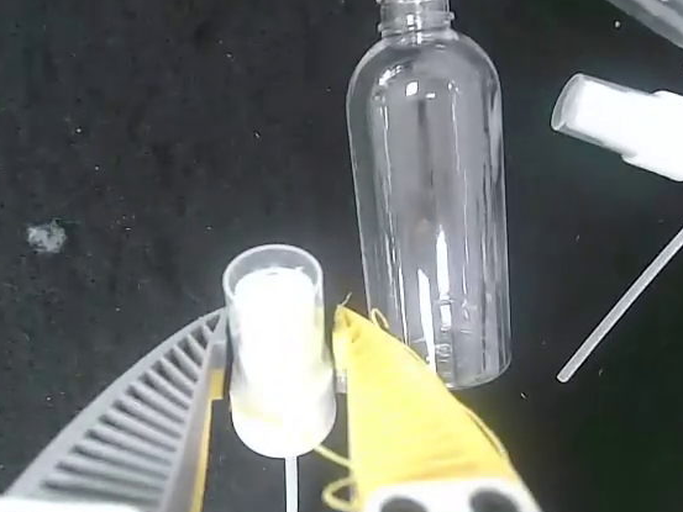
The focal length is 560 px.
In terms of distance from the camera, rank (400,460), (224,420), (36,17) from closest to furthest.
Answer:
1. (400,460)
2. (36,17)
3. (224,420)

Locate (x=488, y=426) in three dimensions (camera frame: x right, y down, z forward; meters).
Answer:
(0.054, 0.063, 0.213)

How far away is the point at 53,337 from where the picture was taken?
0.648 ft

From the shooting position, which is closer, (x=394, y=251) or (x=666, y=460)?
(x=394, y=251)

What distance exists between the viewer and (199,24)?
0.174m

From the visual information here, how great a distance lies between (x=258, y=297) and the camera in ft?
0.397

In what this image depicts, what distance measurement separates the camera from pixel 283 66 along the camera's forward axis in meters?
0.179

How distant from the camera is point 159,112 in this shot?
18.1 cm

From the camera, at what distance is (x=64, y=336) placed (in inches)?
7.78

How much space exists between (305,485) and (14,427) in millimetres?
112

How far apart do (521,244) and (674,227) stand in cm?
5.2

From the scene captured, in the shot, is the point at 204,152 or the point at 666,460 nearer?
the point at 204,152

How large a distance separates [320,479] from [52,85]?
0.554 feet

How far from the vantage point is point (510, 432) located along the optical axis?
215 mm

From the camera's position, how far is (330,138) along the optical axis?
18.5 cm

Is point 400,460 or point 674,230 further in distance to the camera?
point 674,230

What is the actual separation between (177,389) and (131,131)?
0.362 feet

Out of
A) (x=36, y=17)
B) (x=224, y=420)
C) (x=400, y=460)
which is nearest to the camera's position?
(x=400, y=460)

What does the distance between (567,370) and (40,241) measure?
0.192 metres

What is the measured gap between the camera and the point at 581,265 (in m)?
0.200

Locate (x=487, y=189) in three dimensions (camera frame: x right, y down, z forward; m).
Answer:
(0.043, -0.020, 0.170)

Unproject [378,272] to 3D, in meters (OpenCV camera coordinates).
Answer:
(0.012, 0.005, 0.183)

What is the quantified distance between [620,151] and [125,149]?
16.2cm
